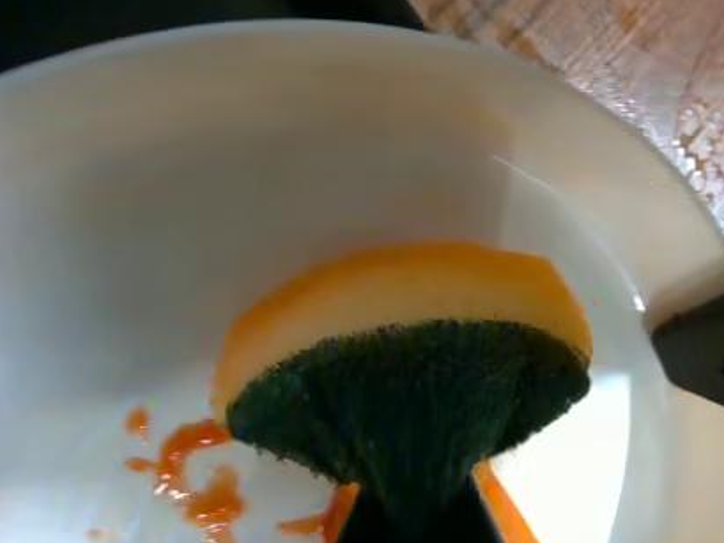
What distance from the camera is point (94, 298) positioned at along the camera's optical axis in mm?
100

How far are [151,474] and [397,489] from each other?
55 millimetres

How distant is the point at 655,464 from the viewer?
0.13 meters

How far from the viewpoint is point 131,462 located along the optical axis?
0.356ft

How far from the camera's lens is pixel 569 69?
0.18 m

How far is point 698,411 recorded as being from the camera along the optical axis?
0.13m

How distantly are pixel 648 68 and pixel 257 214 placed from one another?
15.4 centimetres

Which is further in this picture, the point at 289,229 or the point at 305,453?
the point at 289,229

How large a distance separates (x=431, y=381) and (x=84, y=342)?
0.06 metres

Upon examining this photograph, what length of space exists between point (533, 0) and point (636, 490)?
142 mm

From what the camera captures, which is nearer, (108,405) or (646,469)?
(108,405)

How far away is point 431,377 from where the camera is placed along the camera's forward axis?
7.6 cm

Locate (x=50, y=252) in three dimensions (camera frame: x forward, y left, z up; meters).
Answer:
(0.096, 0.049, 0.003)

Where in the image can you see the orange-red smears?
(216, 501)

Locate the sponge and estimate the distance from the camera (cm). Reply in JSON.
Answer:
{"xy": [406, 382], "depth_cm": 7.6}

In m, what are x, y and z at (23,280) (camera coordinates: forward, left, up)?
(0.096, 0.053, -0.001)

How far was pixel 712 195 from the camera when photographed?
0.20 meters

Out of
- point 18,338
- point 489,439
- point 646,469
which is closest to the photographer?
point 489,439

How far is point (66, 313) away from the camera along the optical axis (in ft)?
0.33
